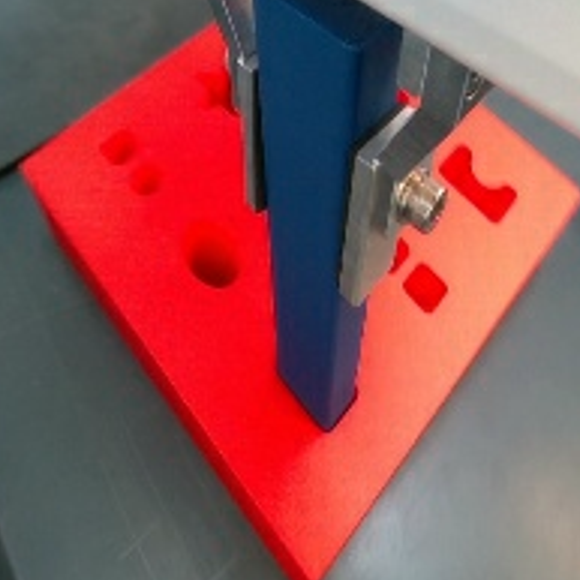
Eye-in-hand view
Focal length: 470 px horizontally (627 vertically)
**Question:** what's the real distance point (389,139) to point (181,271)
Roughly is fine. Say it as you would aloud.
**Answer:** Fifteen centimetres

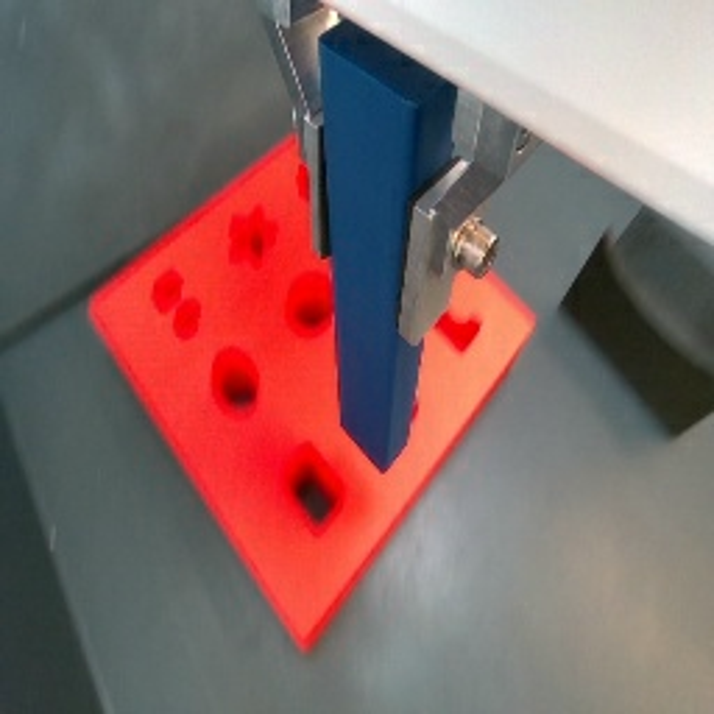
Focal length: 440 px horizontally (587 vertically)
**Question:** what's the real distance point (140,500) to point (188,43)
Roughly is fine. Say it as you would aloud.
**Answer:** Twenty-eight centimetres

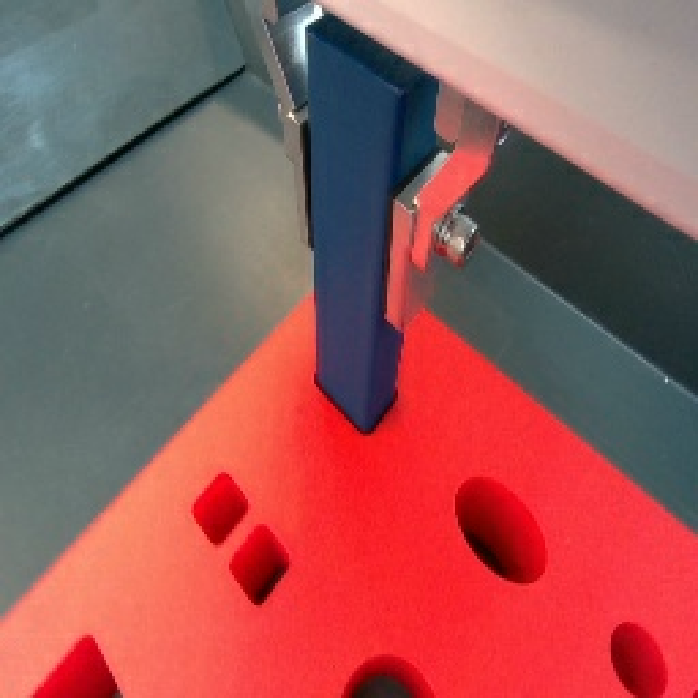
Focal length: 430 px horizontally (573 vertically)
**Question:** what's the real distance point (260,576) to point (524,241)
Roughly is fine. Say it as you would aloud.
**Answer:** Twenty-three centimetres

